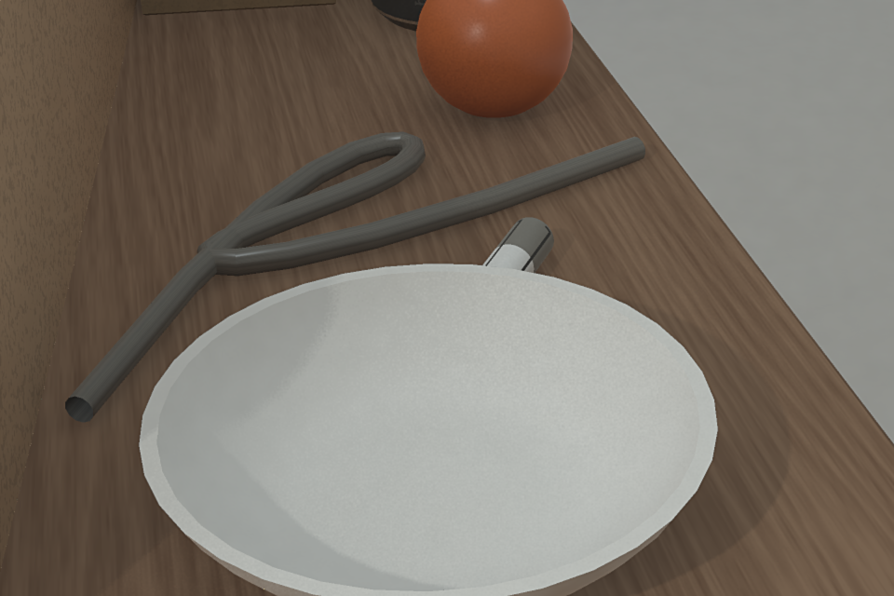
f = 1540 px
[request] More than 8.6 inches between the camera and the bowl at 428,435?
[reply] yes
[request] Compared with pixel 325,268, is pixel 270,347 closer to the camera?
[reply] yes
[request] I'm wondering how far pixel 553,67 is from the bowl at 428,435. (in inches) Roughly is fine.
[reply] 6
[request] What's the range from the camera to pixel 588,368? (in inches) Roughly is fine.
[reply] 12
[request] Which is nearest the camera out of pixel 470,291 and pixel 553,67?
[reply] pixel 470,291
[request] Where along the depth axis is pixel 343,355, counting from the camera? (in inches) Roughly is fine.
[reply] 12
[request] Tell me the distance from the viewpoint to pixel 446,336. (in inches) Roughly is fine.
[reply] 12
